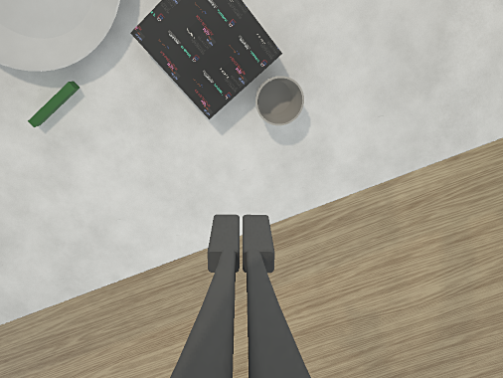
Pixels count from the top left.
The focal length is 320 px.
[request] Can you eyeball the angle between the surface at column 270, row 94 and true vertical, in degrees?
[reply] 90
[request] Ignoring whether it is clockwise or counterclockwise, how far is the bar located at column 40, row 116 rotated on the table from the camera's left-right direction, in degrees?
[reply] 38
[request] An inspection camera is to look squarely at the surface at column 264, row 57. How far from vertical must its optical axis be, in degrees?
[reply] 0
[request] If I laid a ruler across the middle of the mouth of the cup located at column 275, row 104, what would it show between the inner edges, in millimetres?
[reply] 53
